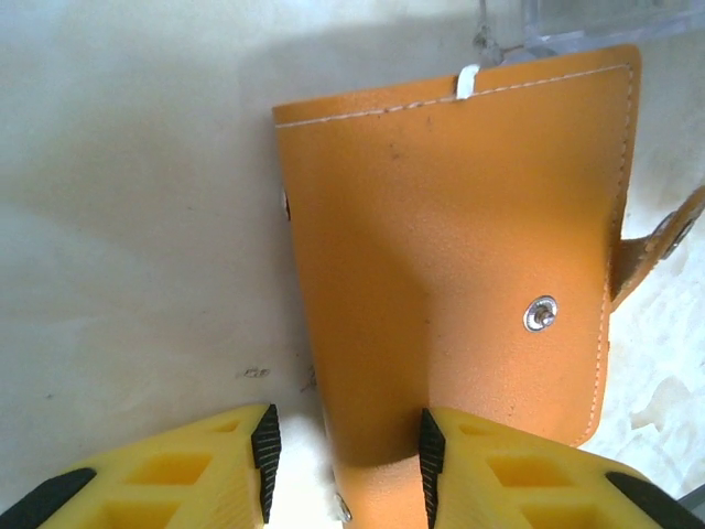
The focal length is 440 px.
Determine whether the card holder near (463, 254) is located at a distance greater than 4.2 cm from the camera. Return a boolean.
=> True
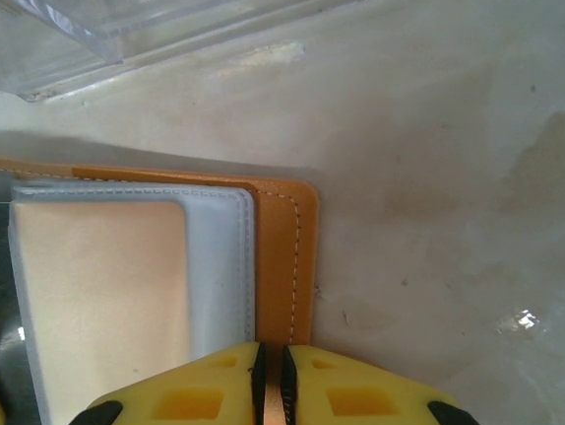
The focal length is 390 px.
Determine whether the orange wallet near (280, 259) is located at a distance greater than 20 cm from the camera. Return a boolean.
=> False
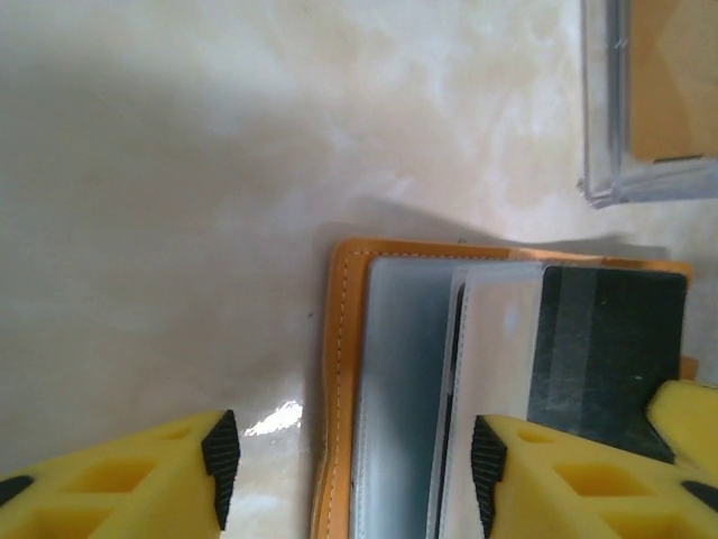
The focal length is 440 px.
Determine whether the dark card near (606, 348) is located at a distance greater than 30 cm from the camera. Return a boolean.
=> False
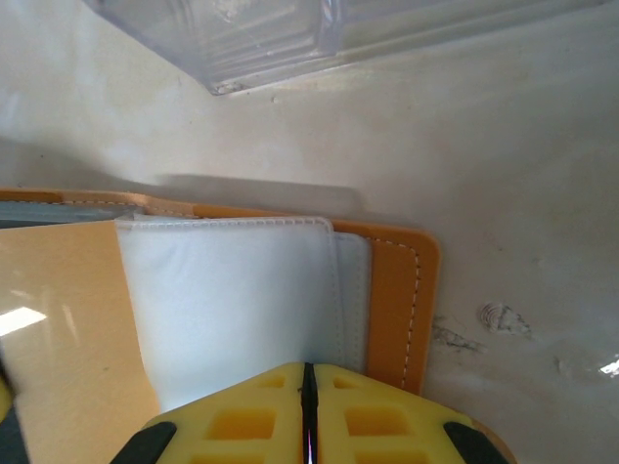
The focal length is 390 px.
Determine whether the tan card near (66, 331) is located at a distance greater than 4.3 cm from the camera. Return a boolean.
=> True
